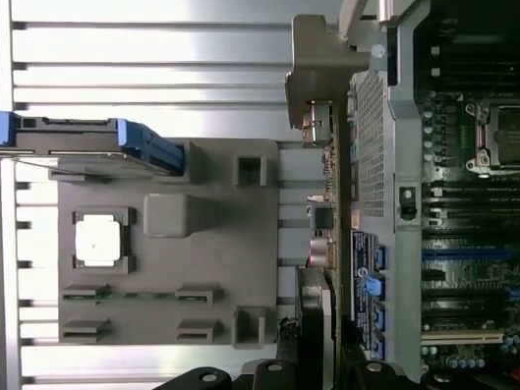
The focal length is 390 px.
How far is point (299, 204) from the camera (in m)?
0.398
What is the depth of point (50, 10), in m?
0.387
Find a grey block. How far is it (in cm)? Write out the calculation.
Location: (190, 280)
Edges: (59, 243), (277, 243)
Size in the image = 277 - 59 = 218 px
True size ≈ 21.8 cm
Distance = focal length * true size / size in the image = 390 * 21.8 / 218 = 39.0 cm
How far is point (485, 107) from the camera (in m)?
0.378
